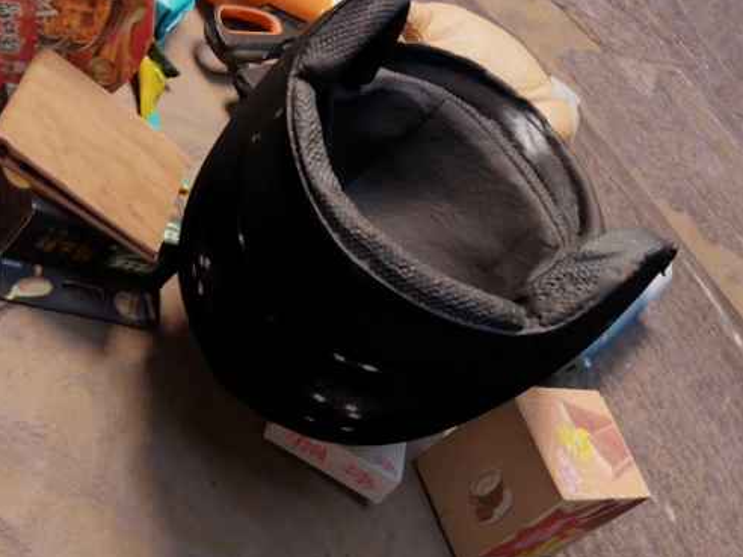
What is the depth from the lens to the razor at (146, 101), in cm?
92.1
